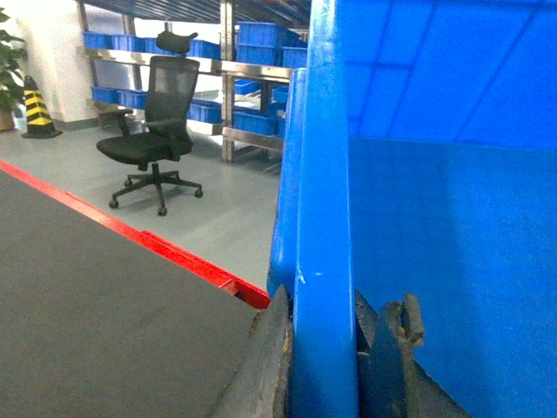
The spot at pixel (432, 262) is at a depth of 10.4 in.
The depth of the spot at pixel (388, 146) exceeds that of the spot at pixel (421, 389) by 9.6 in.
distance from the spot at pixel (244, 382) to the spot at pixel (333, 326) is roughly 0.9 in
